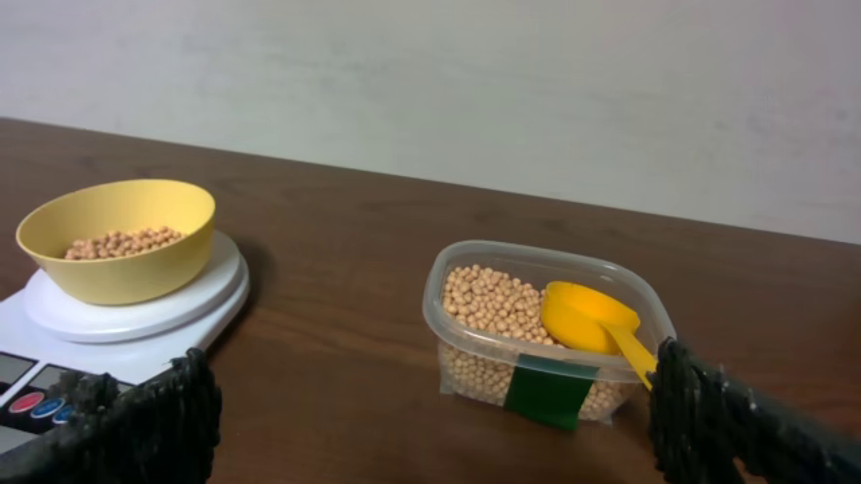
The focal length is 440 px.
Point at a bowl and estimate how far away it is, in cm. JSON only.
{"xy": [129, 206], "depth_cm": 34.5}
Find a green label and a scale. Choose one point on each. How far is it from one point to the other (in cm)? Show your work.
Green label: pixel (545, 397), depth ≈ 27.2 cm
Scale: pixel (63, 335), depth ≈ 28.3 cm
Gap across the image ≈ 31.3 cm
Depth gap = 28.3 − 27.2 = 1.1 cm
Straight-line distance = √(gap across the image² + depth gap²) = √(31.3² + 1.1²) = 31.3 cm
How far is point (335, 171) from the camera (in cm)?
62.5
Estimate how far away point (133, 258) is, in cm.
26.5
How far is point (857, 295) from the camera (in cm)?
46.7
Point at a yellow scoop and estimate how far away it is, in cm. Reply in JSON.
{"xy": [587, 320], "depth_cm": 27.1}
